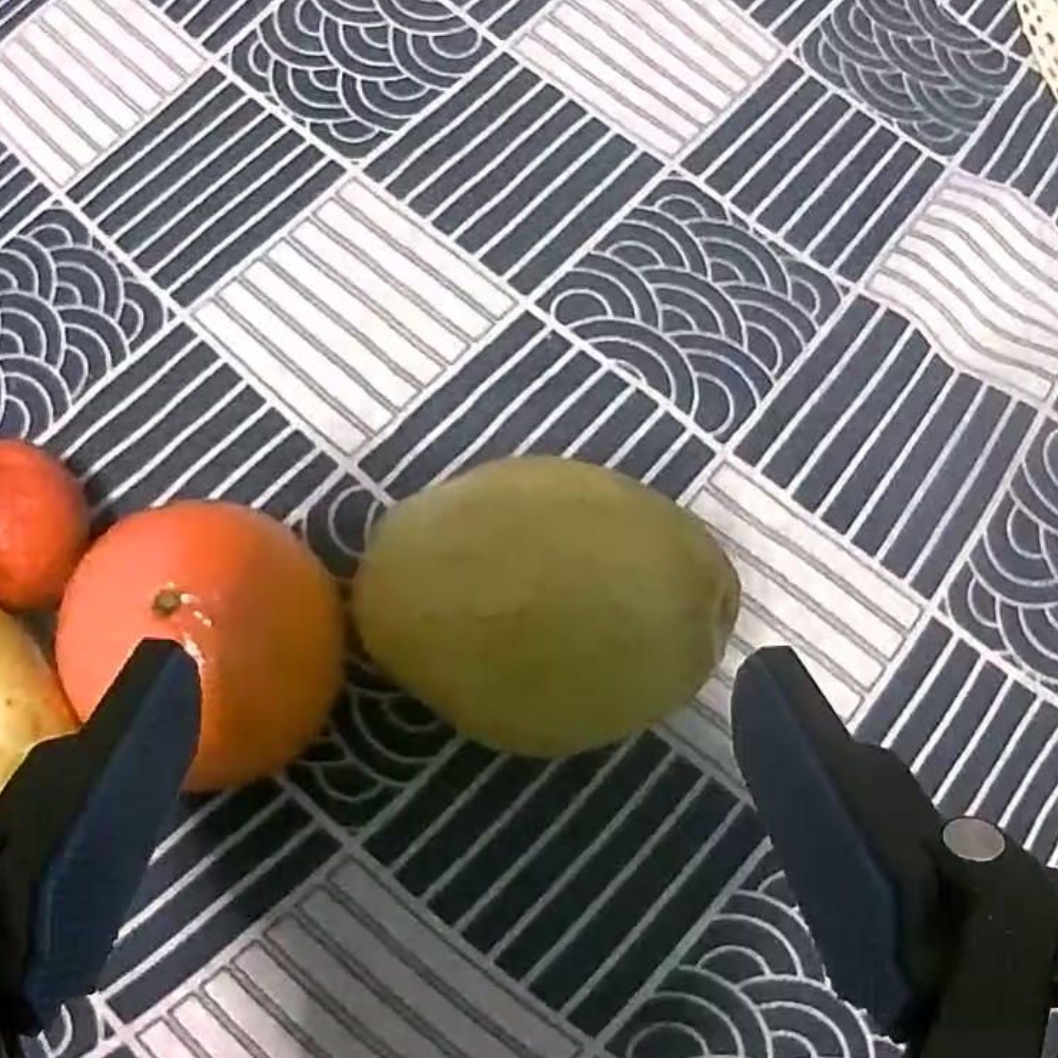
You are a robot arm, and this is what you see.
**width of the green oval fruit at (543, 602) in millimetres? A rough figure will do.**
71 mm

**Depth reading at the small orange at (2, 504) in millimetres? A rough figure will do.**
195 mm

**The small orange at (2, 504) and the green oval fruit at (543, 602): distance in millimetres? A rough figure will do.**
132 mm

